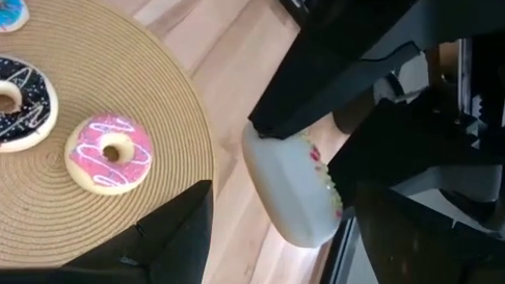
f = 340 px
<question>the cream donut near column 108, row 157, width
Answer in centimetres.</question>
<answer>7.8 centimetres</answer>
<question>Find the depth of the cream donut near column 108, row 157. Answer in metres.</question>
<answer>0.335 metres</answer>
